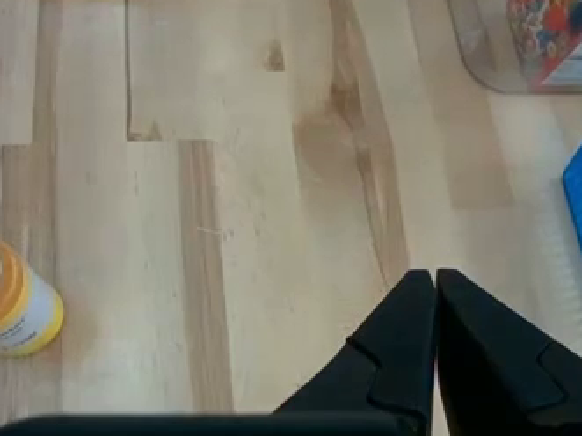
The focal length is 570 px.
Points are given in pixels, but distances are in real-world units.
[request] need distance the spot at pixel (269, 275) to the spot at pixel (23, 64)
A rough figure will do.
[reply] About 7 inches.
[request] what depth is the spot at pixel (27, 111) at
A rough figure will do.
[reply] Around 13 inches.
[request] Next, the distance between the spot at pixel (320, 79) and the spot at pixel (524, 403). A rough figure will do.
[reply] Just about 12 inches.
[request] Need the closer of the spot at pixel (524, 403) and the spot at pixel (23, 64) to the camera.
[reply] The spot at pixel (524, 403) sits closer.
